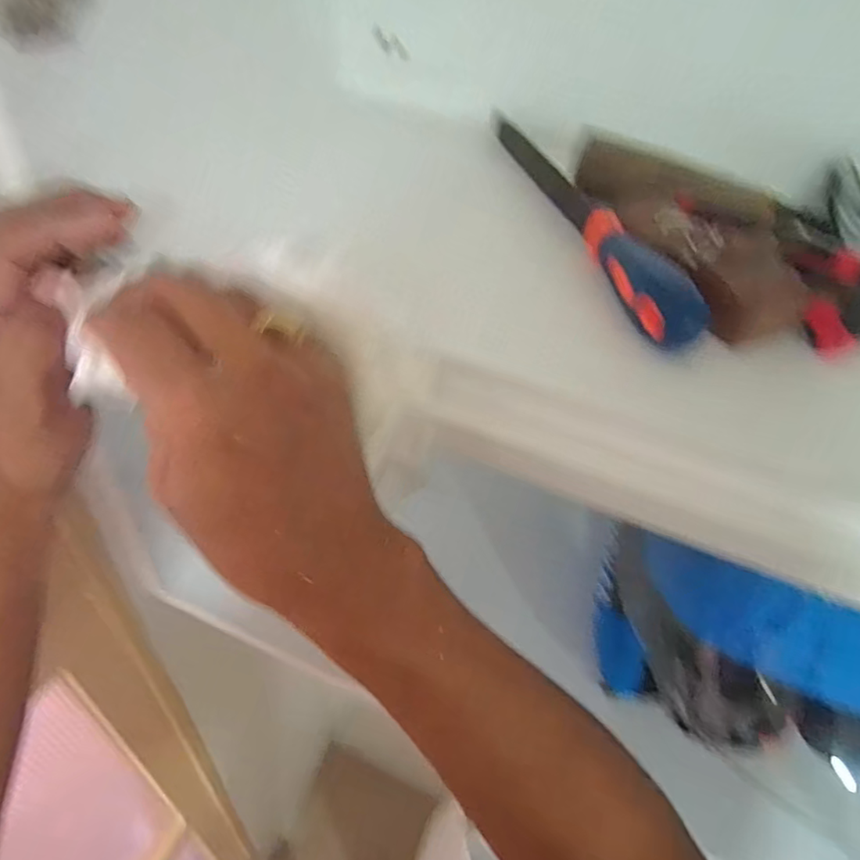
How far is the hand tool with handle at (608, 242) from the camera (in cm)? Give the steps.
Opposite edges: (505, 118), (676, 350)
Real size ≈ 18.1 cm
Apparent size = √((676 - 505)² + (350 - 118)²) = 288 px
Focal length ≈ 580 px
Distance from the camera = focal length · real size / apparent size = 580 · 18.1 / 288 = 36.5 cm
